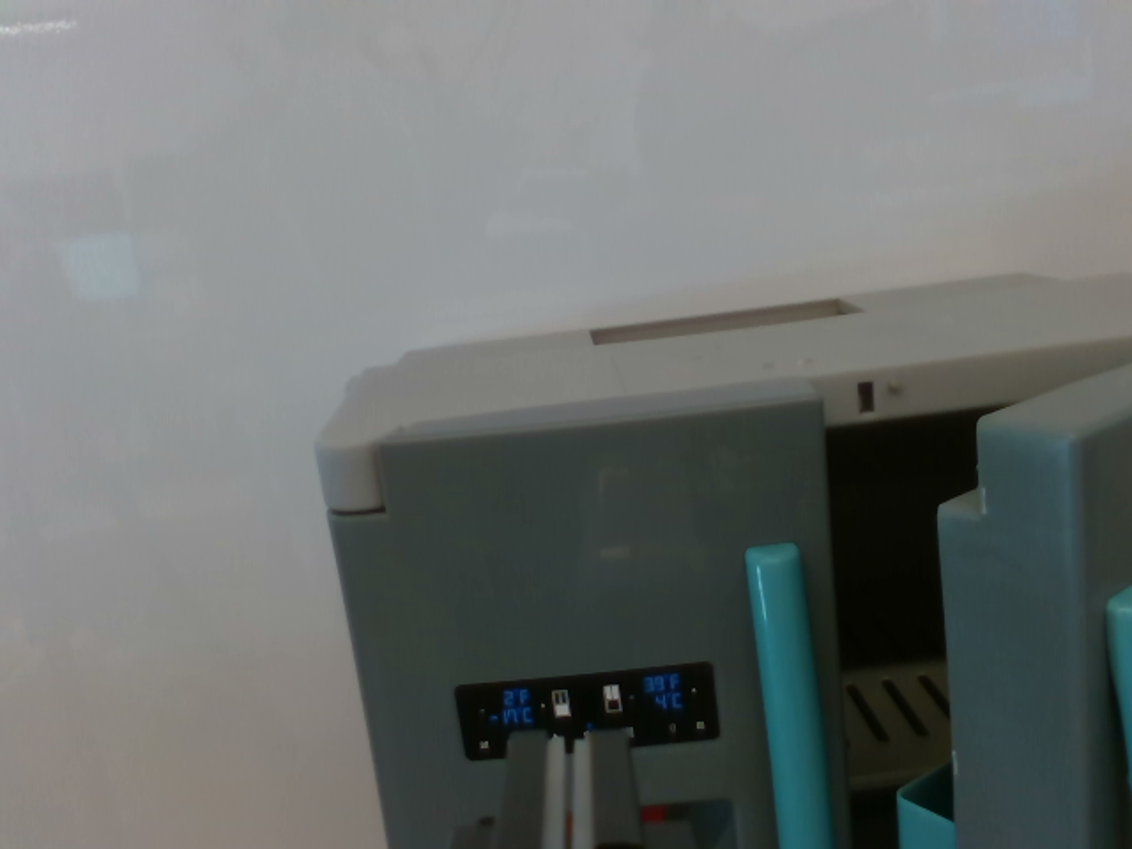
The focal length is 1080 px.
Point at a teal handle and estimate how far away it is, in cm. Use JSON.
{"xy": [793, 699], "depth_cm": 36.4}
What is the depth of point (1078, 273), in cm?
62.2
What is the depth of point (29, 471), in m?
0.592
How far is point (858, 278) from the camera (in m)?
0.611
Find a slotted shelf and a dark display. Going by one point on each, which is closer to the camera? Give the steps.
Slotted shelf: at (894, 708), depth ≈ 48.9 cm
Dark display: at (588, 708), depth ≈ 37.8 cm
Depths: 37.8 < 48.9
Closer: dark display
